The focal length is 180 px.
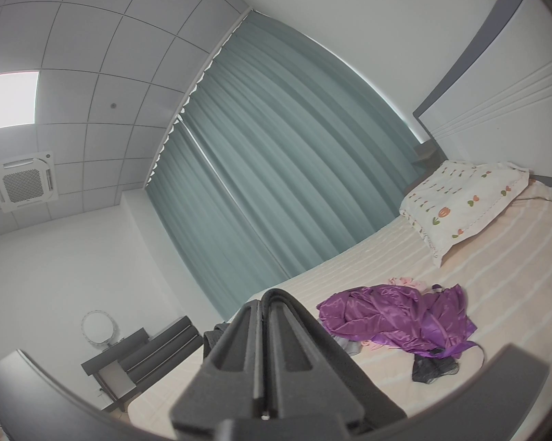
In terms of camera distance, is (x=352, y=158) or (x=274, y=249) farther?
(x=274, y=249)

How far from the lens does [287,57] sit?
128.3 cm

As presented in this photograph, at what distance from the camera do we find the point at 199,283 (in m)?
2.687

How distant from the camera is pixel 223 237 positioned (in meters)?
2.166

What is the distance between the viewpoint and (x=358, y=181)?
1.381 meters

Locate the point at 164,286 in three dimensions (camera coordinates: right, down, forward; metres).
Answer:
(-1.750, 1.069, 2.402)

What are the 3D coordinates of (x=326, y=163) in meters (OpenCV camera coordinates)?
(0.437, -0.482, 1.449)

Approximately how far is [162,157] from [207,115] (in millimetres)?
1161

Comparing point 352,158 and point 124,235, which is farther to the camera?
point 124,235

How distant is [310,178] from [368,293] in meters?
1.229

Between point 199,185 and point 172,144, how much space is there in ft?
2.752

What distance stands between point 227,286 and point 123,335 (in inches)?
68.96

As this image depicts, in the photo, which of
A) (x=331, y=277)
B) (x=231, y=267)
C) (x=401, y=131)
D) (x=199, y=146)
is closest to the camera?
(x=331, y=277)

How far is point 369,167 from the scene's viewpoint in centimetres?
131.8

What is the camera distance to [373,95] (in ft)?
3.722

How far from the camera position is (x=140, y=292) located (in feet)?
7.255

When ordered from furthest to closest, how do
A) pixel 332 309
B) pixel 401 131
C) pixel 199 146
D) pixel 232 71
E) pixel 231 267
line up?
pixel 231 267 > pixel 199 146 > pixel 232 71 > pixel 401 131 > pixel 332 309

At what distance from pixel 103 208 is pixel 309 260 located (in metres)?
3.523

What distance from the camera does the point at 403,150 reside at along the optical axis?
117.3 centimetres

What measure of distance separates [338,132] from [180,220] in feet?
7.919

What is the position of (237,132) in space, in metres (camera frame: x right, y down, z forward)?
(-0.394, -0.932, 1.710)

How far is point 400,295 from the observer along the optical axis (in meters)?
0.375

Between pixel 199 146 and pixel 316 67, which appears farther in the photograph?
pixel 199 146
